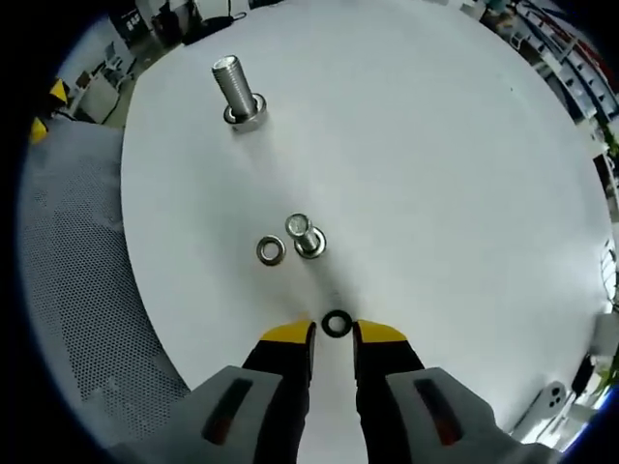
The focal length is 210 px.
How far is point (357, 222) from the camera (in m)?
0.131
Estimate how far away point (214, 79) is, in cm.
16.1
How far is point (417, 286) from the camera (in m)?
0.124
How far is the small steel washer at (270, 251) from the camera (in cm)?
13.3
